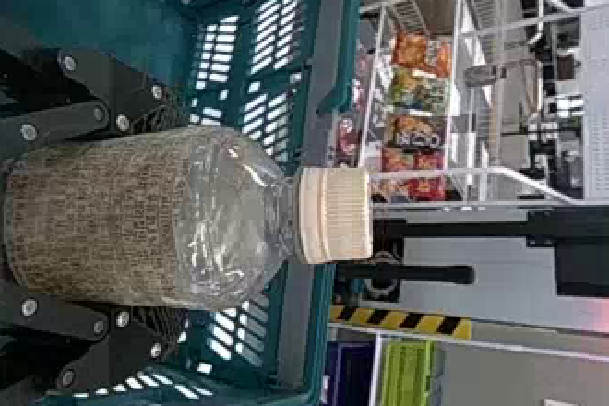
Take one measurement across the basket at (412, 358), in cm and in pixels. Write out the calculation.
True size ~ 24.9 cm
Edge pixels: (384, 381), (439, 385)
Apparent size = sqrt((439 - 384)**2 + (385 - 381)**2) = 55 px
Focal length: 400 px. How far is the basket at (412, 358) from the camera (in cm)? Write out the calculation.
Distance = focal length * true size / apparent size = 400 * 24.9 / 55 = 181.1 cm
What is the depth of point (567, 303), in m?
1.755
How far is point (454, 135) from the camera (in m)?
1.303
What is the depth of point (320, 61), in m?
0.381
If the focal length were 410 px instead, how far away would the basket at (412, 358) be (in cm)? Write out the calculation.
Distance = focal length * true size / apparent size = 410 * 24.9 / 55 = 185.6 cm
